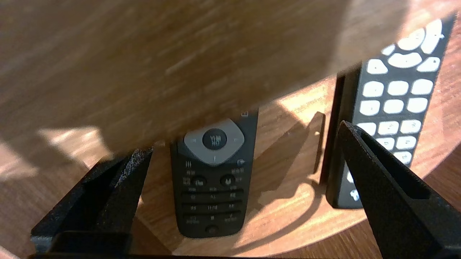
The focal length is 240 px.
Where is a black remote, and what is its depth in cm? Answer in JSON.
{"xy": [211, 155], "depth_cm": 13.3}
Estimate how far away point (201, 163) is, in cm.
13.5
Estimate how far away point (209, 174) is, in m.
0.139
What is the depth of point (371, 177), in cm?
9.0
